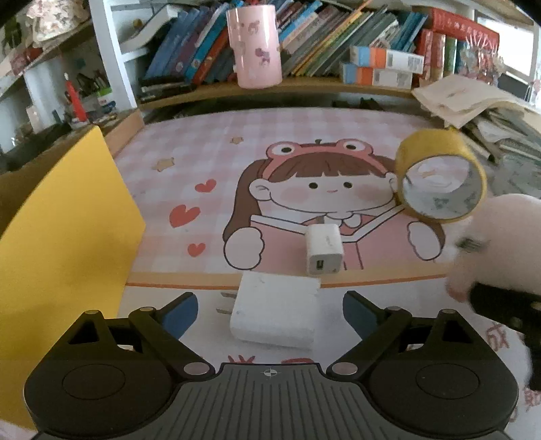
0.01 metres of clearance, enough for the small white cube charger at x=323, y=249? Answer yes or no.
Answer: no
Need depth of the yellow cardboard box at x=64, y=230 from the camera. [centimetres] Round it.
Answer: 12 centimetres.
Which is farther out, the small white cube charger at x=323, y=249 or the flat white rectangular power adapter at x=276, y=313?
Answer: The small white cube charger is more distant.
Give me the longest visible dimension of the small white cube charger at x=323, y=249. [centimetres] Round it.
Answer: Somewhere around 4 centimetres.
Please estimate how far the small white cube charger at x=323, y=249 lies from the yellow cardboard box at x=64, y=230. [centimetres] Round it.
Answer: It comes to 18 centimetres.
